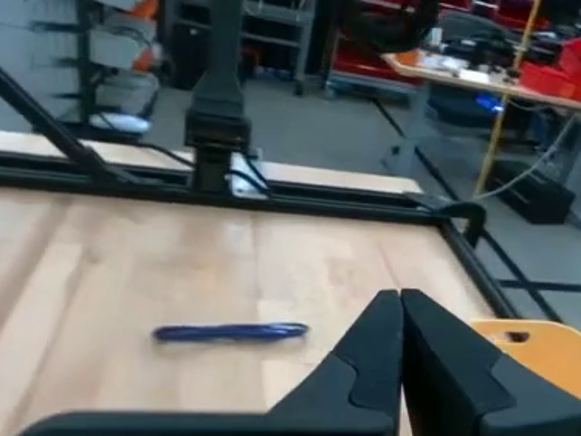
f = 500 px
I'd like to know how much farther the point at 552,194 is than the point at 166,394 from where the camera is. Give it in cm. 245.6 centimeters.
distance camera the point at 375,363
Give it in cm. 6.9 centimeters.
The point at 126,323 vs the point at 577,117: is the first one farther from the camera? (yes/no) No.
what is distance of the point at 301,81 to the camera
Give it in cm. 450.2 centimeters.
How far is the point at 369,391 from me, looking through this camera (cm)? 6.2 centimeters.
